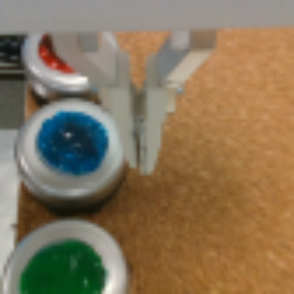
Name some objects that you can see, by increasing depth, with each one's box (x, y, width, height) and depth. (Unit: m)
1. green button: [21, 242, 84, 52], 0.193 m
2. blue button: [35, 112, 73, 63], 0.220 m
3. red button: [38, 35, 36, 39], 0.253 m

